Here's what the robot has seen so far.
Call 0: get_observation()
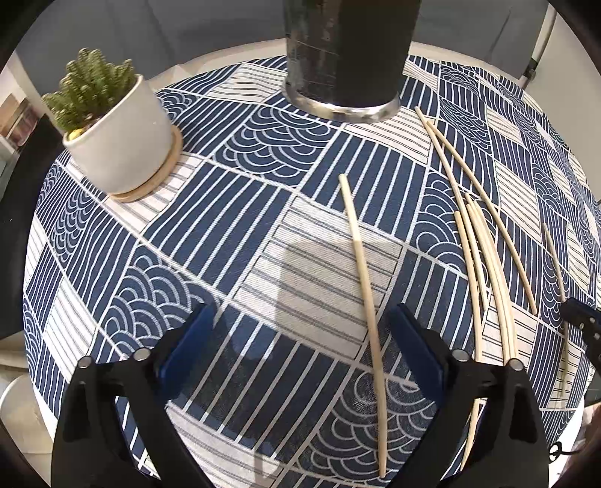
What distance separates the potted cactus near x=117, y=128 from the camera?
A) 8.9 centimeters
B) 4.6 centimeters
A)

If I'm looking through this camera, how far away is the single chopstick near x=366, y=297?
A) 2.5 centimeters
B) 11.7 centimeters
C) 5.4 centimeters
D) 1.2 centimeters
B)

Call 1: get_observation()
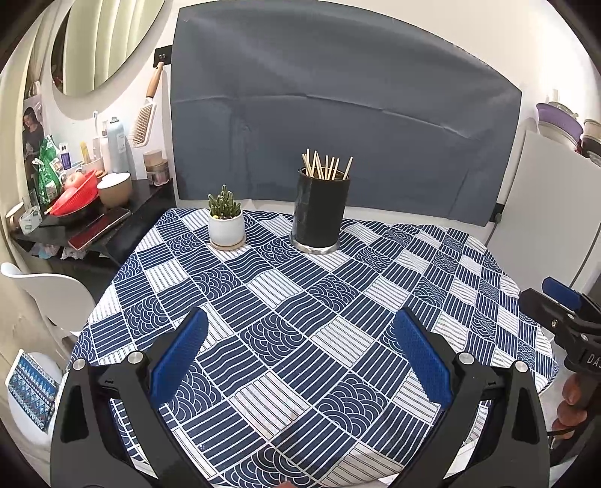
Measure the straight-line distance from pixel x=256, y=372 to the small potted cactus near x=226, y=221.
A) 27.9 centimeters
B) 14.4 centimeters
A)

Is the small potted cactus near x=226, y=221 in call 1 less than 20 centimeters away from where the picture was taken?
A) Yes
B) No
B)

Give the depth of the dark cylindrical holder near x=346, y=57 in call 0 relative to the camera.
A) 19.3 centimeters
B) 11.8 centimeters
B)

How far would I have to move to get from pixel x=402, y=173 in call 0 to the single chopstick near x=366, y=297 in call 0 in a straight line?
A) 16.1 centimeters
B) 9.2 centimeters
B)

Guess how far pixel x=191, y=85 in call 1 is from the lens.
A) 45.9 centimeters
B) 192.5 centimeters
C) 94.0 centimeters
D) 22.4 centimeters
A)

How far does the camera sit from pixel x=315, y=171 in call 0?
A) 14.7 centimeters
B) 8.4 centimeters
A)

